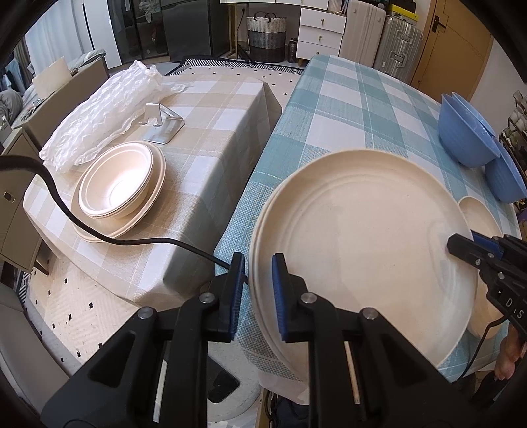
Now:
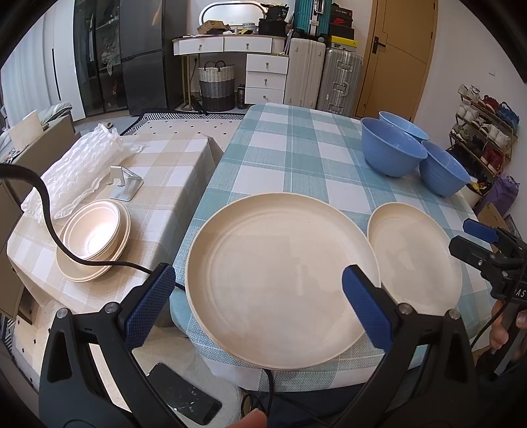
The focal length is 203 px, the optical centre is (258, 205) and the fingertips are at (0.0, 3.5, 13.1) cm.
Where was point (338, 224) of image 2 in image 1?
[439, 203]
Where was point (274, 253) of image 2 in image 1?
[367, 234]
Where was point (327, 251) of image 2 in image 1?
[427, 236]
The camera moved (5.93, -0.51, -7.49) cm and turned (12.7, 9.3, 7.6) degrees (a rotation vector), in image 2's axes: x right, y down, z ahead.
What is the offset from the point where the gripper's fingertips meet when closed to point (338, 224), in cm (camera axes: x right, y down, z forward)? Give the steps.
In image 1: (439, 203)
Lens distortion: too large to triangulate
Depth by eye ≈ 27.7 cm
Right of the camera ≈ 11.6 cm
Down from the camera ≈ 2.7 cm
Offset = (right, down, depth) - fingertips = (11.6, 2.7, 27.7) - (0.0, 3.5, 13.1) = (11.6, -0.8, 14.6) cm
Is that point where the fingertips would close? no
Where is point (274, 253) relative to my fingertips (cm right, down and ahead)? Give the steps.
In image 1: (367, 234)
Lens distortion: too large to triangulate
Depth by eye ≈ 26.2 cm
Right of the camera ≈ 2.2 cm
Down from the camera ≈ 6.3 cm
Offset = (right, down, depth) - fingertips = (2.2, 6.3, 26.2) - (0.0, 3.5, 13.1) = (2.2, 2.8, 13.1) cm
Is that point where the fingertips would close? no
